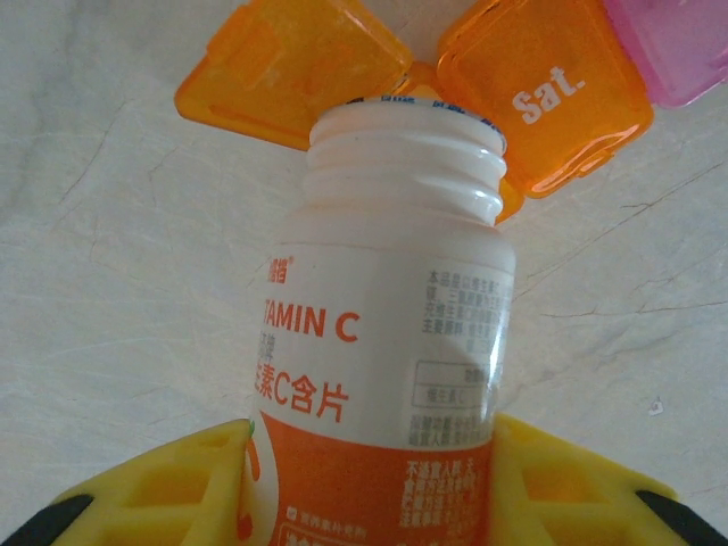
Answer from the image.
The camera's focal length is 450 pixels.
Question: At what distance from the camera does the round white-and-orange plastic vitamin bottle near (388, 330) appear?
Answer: Approx. 2.7 in.

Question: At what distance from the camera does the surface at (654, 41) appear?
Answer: Approx. 3.1 in.

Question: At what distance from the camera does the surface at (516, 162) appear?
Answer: Approx. 3.7 in.

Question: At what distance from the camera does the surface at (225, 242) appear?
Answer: Approx. 5.5 in.

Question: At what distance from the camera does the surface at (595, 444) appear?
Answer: Approx. 7.4 in.

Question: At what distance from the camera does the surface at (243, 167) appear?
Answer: Approx. 4.9 in.

